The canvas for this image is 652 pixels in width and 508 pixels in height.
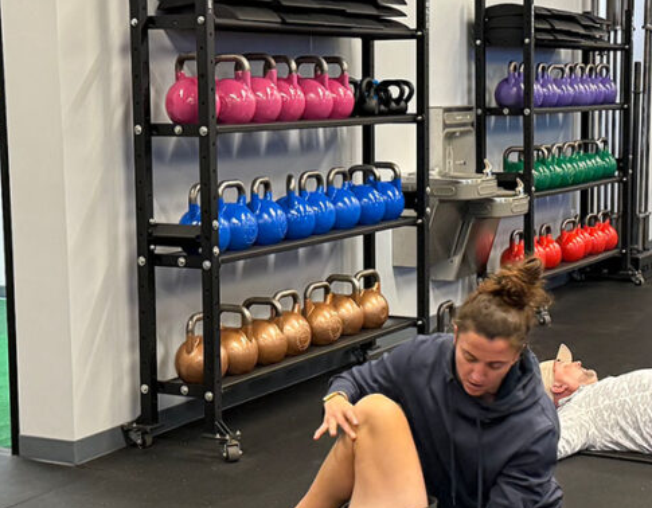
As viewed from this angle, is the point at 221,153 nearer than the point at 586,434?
No

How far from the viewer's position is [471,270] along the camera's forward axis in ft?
23.9

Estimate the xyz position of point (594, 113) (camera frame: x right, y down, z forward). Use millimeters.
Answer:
(1995, -1043, 9487)

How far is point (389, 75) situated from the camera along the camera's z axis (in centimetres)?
674

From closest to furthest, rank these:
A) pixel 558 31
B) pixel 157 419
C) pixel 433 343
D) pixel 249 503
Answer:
pixel 433 343, pixel 249 503, pixel 157 419, pixel 558 31

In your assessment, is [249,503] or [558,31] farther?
[558,31]

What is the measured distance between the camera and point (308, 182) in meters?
6.10

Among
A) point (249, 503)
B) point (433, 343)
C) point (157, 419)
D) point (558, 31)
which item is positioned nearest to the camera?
point (433, 343)

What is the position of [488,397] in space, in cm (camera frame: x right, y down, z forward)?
(38, 33, 296)

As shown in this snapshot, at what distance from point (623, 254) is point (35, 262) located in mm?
5259

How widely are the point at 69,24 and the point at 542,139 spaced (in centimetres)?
475

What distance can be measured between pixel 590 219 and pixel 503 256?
1300 mm

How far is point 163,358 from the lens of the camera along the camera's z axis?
5341 millimetres

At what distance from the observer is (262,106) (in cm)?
526

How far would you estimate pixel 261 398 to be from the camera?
583 cm

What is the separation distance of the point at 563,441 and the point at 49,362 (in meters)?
1.95

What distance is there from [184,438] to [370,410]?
7.49 ft

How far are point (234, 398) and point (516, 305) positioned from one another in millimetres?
3027

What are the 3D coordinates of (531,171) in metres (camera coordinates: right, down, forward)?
(1.22, -0.49, 7.57)

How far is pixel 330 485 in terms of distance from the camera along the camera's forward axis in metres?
3.24

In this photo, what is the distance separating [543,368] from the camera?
4841mm

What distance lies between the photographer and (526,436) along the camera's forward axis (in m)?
2.94

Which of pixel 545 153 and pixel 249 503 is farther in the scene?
pixel 545 153
